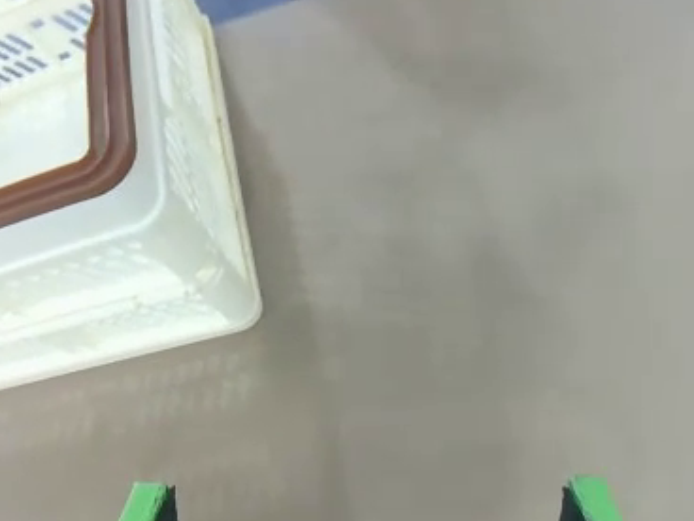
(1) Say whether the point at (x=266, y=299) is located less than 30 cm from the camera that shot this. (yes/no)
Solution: No
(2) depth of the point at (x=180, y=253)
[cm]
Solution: 30.0
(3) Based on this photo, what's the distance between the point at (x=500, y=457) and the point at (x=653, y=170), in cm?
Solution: 21.0
